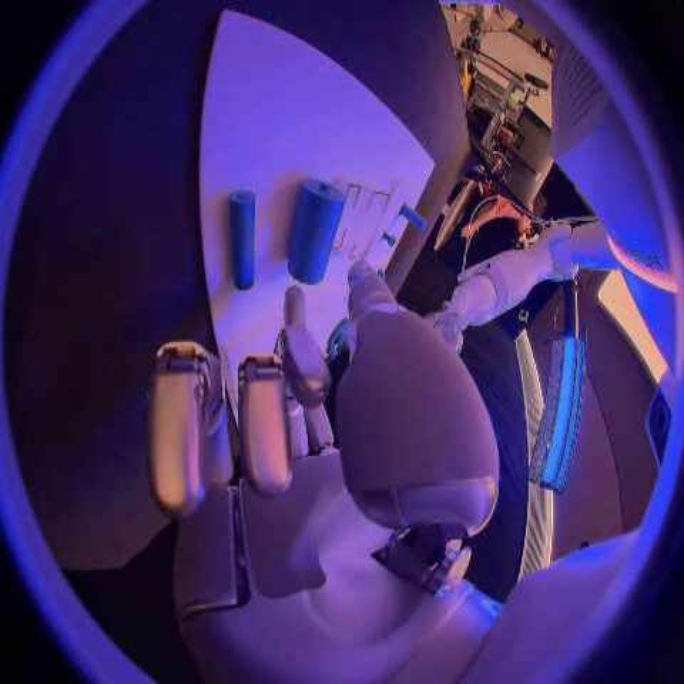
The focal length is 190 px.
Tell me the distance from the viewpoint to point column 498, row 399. Approx. 1.511 m
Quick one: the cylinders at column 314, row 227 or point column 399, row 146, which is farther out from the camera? Point column 399, row 146
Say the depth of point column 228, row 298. Approx. 0.128 m
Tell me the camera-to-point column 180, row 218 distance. Approx. 0.071 m
